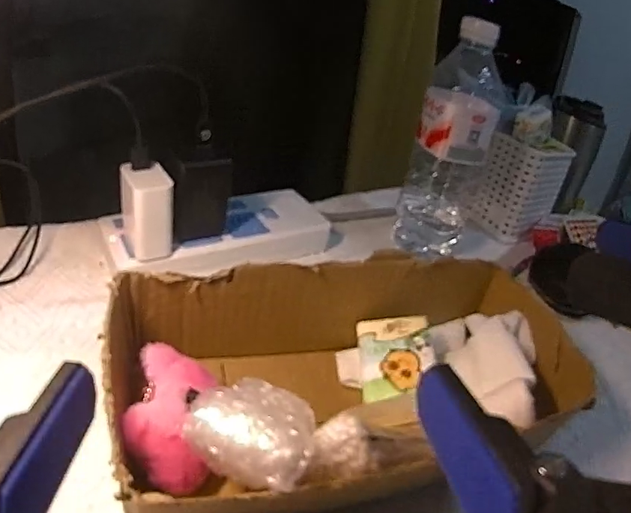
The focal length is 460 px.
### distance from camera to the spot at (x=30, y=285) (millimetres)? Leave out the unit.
292

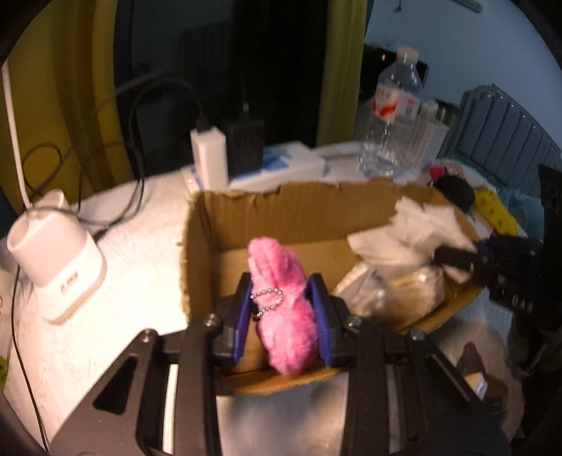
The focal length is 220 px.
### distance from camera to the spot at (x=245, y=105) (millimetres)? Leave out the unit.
208

